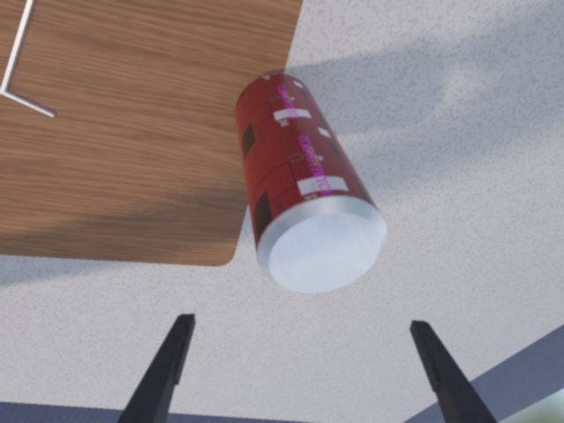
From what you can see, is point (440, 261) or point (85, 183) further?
point (440, 261)

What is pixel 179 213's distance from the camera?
0.284m

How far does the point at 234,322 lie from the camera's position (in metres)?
0.391

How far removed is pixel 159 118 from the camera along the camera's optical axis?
232mm

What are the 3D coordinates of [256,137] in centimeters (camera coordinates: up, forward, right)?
(3.6, 17.6, -1.2)

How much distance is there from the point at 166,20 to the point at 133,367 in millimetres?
374

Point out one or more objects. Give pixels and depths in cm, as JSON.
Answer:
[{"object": "can", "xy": [303, 190], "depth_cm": 13.1}, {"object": "hex key", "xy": [13, 59], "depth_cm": 19.5}]

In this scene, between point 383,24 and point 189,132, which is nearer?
point 383,24

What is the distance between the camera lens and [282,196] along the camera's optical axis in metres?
0.134

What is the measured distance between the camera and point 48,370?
0.392 meters

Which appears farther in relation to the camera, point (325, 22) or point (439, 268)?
point (439, 268)

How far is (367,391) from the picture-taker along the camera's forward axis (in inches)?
22.65

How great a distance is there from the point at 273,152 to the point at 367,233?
0.175 ft

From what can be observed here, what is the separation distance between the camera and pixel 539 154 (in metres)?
0.308

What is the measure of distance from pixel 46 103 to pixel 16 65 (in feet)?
0.077

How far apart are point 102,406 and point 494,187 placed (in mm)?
522

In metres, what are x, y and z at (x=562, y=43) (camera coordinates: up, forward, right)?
(0.115, 0.246, 0.192)

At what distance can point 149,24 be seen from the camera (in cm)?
19.7
